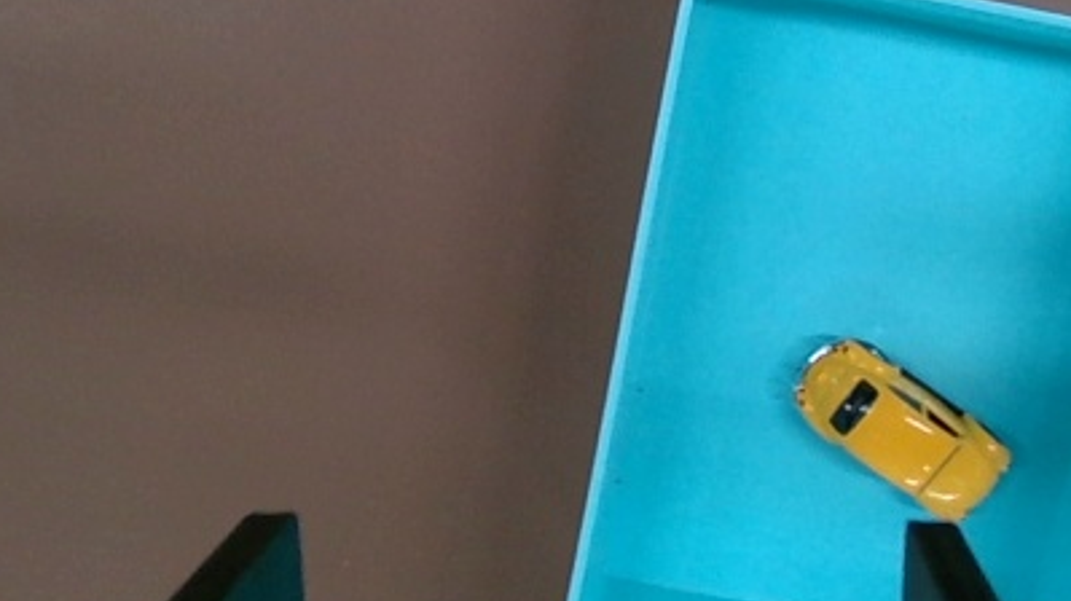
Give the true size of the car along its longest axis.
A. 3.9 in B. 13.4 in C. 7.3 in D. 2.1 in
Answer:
A
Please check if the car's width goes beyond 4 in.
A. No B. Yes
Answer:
A
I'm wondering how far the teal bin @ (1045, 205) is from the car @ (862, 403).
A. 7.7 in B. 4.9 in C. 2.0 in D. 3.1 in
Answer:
B
